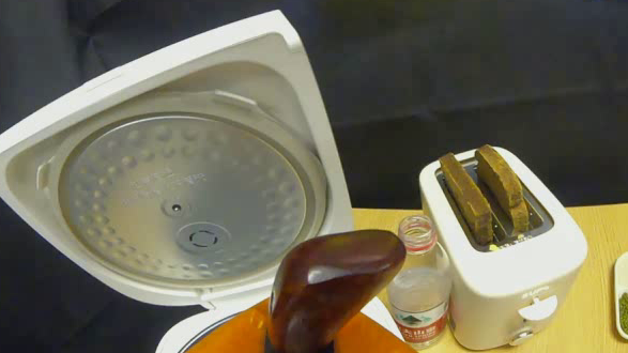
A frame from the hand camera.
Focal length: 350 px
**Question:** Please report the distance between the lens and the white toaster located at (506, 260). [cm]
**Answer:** 24.5

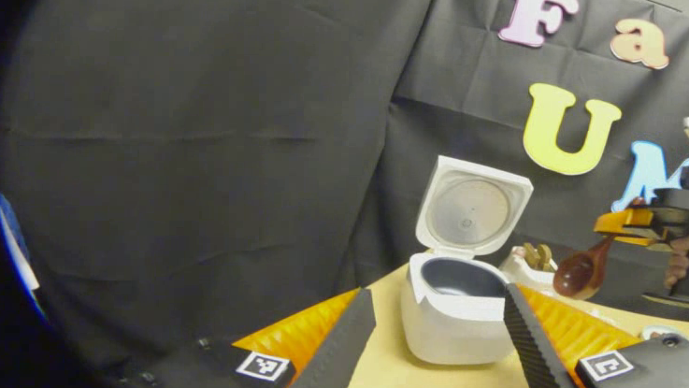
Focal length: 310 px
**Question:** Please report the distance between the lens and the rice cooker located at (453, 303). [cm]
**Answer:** 47.9

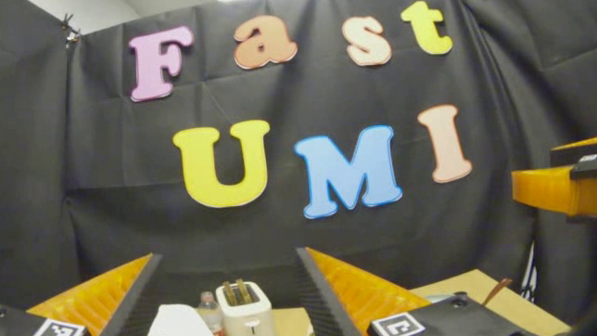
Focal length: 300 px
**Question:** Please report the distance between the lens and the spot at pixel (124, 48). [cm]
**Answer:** 114.5

